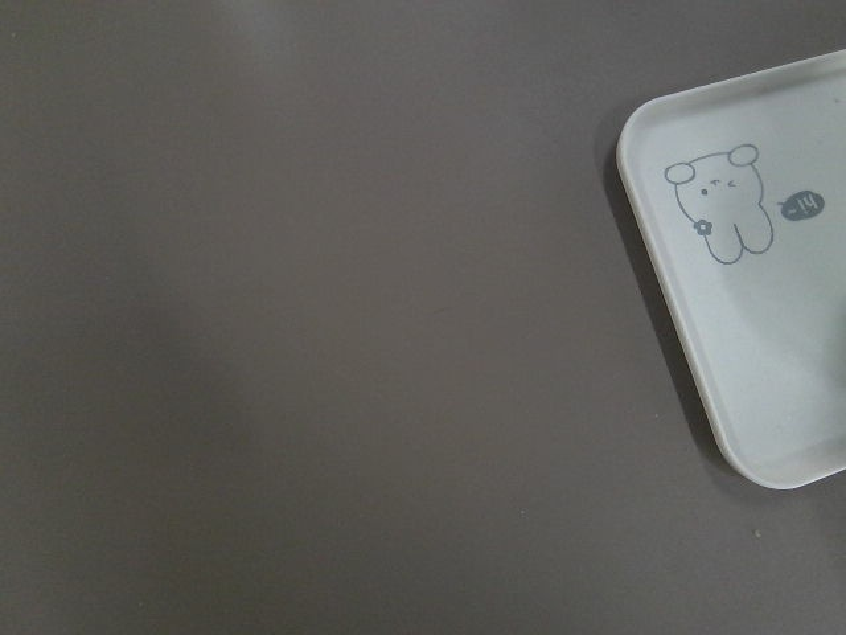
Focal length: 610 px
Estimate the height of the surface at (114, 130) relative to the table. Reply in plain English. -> It's 0.0 centimeters up.
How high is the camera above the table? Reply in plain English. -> It's 31.8 centimeters up.
